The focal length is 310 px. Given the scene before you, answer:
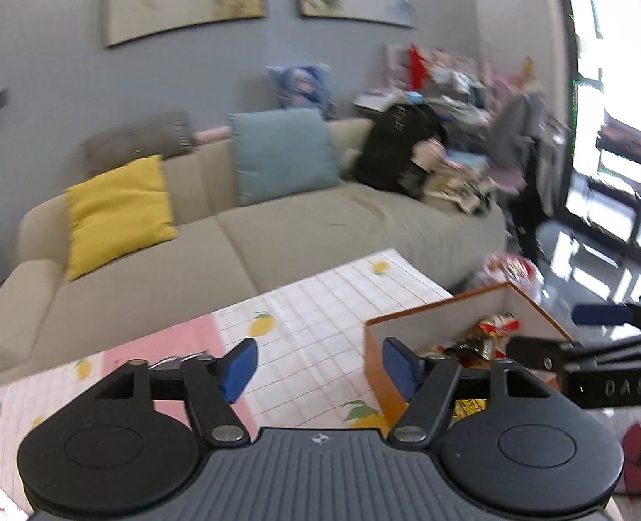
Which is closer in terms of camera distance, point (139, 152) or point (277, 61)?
point (139, 152)

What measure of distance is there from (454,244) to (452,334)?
1.900ft

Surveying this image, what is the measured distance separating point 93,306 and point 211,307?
393 millimetres

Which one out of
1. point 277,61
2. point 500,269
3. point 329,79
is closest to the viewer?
point 500,269

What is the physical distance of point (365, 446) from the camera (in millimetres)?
55

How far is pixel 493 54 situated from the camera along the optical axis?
5.430ft

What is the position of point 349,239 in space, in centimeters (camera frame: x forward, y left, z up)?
(89.4, -8.5, 6.0)

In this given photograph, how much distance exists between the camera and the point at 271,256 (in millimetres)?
863

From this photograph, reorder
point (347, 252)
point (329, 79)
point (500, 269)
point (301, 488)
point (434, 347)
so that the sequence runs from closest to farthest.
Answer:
point (301, 488) < point (434, 347) < point (347, 252) < point (500, 269) < point (329, 79)

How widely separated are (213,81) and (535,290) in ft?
5.328

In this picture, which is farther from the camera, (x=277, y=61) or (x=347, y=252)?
(x=277, y=61)

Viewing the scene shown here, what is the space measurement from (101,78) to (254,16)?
30.73 inches

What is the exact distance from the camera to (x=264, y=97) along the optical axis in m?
1.374

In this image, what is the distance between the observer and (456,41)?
1634mm

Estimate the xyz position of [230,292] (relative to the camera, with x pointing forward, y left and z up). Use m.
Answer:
(0.744, 0.224, -0.079)

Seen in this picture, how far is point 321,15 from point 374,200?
1.080m

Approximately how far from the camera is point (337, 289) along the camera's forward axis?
70.8 cm

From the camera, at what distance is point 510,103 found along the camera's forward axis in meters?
1.013

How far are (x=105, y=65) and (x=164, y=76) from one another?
1.045 ft

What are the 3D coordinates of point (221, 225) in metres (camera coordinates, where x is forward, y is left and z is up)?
(1.095, 0.365, 0.129)

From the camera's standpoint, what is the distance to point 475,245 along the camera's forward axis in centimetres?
104.3

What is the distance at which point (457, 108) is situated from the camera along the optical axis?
115.5 cm

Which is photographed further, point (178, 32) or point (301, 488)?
point (178, 32)
